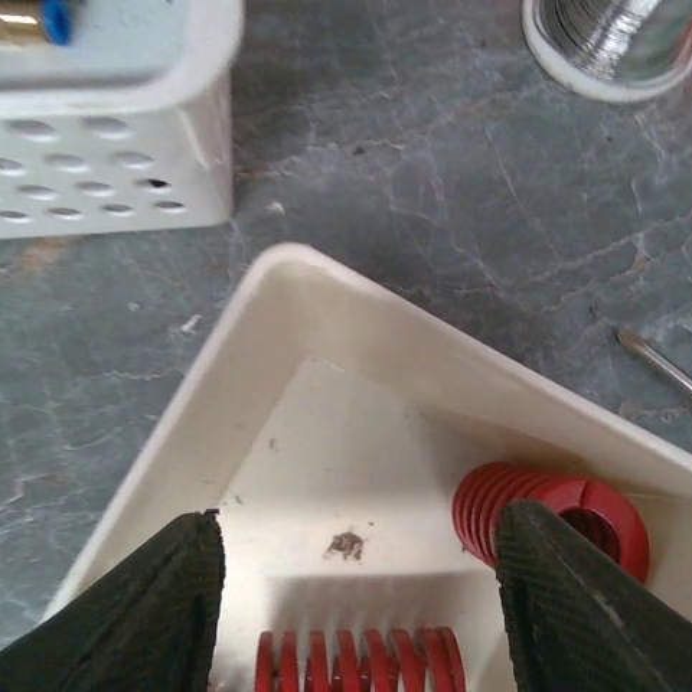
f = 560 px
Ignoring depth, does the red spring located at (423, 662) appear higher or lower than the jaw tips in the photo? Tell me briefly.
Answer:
In the photo, the red spring located at (423, 662) appears lower than the jaw tips.
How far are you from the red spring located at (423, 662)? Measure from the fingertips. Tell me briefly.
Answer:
Distance is 2.8 inches.
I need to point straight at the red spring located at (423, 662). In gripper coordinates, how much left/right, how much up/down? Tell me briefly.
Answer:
Move the gripper 0.8 inches right and 2.6 inches down.
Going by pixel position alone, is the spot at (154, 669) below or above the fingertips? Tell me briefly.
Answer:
In the picture, the spot at (154, 669) is below the fingertips.
